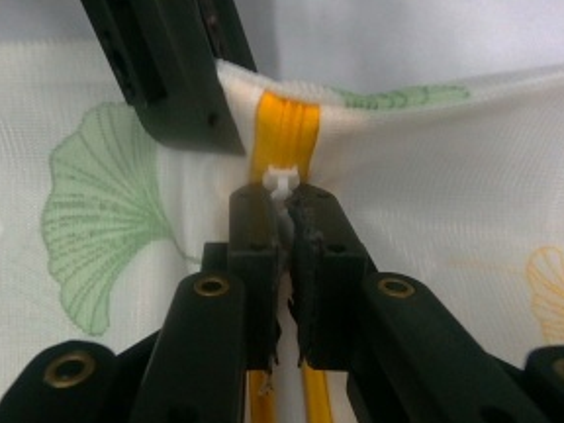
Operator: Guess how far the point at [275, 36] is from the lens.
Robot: 136 millimeters
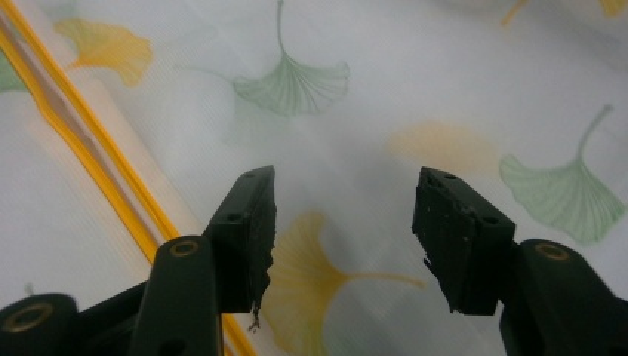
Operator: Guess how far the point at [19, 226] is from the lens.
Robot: 128 millimeters
